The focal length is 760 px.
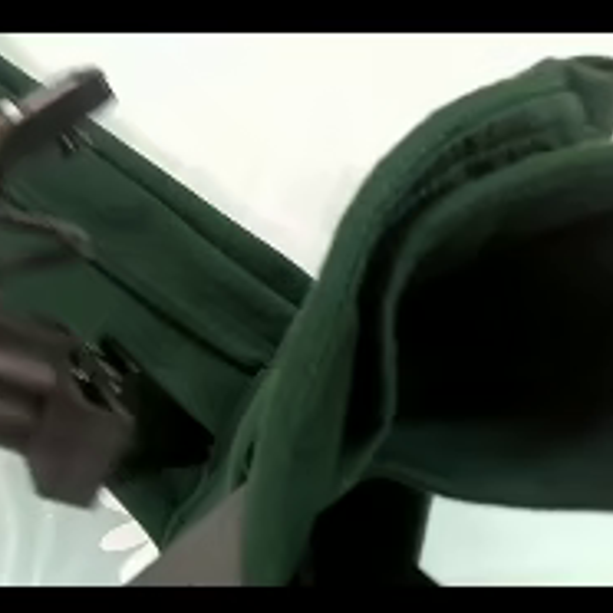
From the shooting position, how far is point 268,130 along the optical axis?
1.408ft

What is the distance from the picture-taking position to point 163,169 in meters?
0.432

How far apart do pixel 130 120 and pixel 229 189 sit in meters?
0.071

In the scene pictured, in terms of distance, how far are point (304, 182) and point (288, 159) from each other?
0.016m

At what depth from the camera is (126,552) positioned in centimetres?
42.6

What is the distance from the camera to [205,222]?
1.382 ft

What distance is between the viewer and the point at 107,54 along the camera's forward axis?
440 millimetres

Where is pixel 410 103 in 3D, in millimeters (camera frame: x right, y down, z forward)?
(56, -109, 417)

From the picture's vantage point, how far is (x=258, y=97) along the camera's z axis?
430 millimetres

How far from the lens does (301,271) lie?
418 mm

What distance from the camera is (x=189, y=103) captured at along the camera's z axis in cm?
43.5

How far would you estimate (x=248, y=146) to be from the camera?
1.413ft

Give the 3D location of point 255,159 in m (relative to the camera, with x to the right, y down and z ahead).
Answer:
(-0.029, -0.082, 0.430)

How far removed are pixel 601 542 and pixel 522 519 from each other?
0.135 ft

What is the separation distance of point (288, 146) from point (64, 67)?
0.459ft

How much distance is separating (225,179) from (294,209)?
0.044 metres

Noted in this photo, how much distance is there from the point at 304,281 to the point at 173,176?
9.8cm

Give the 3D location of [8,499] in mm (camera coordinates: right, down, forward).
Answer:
(-177, 114, 435)
